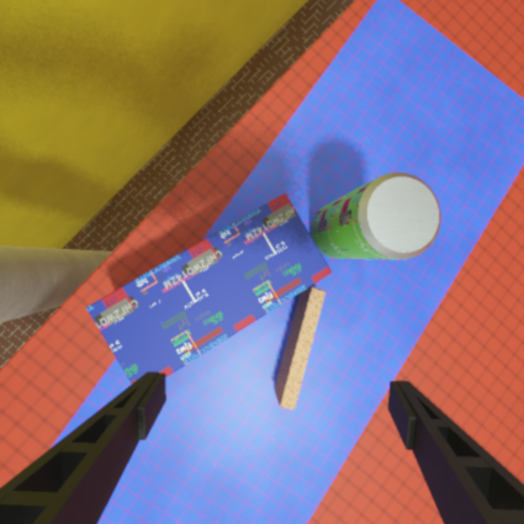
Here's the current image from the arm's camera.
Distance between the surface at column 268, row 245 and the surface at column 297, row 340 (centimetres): 9 cm
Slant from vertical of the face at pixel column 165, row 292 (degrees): 90 deg
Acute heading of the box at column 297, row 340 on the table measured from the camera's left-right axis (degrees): 74 deg
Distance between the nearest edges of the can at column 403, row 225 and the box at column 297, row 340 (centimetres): 3 cm
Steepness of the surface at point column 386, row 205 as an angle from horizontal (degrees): 0 deg
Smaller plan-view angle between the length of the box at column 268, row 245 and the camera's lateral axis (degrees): 31 deg
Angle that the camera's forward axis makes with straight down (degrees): 5 deg
